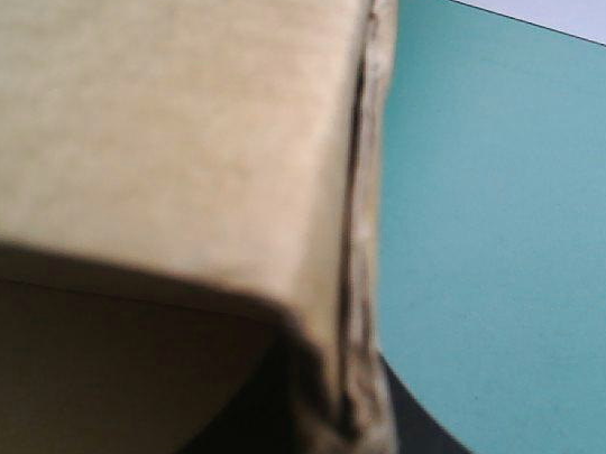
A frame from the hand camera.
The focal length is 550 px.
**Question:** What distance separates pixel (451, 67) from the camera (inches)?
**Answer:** About 13.9 in.

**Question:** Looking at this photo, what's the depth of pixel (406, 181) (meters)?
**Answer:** 0.295 m, roughly.

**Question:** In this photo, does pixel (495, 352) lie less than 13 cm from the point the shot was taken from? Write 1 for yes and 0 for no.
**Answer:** 0

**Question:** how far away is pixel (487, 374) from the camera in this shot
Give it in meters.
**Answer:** The camera is 0.235 m from pixel (487, 374).

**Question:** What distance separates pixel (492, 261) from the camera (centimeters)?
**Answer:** It's roughly 26.8 cm from the lens.

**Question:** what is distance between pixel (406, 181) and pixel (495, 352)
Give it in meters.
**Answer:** roughly 0.100 m

